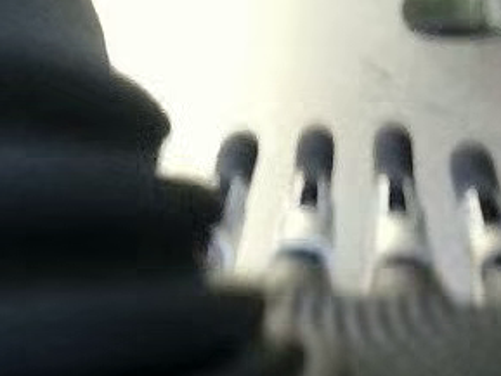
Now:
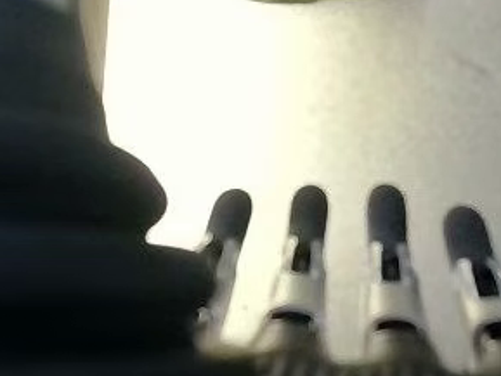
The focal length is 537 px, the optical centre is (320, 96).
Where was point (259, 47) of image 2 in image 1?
[195, 129]
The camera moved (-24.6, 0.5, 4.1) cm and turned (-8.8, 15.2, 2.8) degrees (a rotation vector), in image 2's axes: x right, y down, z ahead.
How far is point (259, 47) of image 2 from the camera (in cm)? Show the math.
Match in image 1: (195, 129)
Lens distortion: small
With the camera's turn undone = (195, 129) rotated by (8.8, -15.2, -2.8) degrees = (30, 55)
Parallax in x = 30 - 259 = -229 px
Pixels from centre = 30 - 320 = -290 px
Depth = (focal length · move right - pixels from centre · move ahead) / parallax = (537 · (-24.6) - (-290) · 4.1) / (-229) = (-13210.2 - (-1189)) / (-229) = -12021.2 / (-229) = 52.5 cm
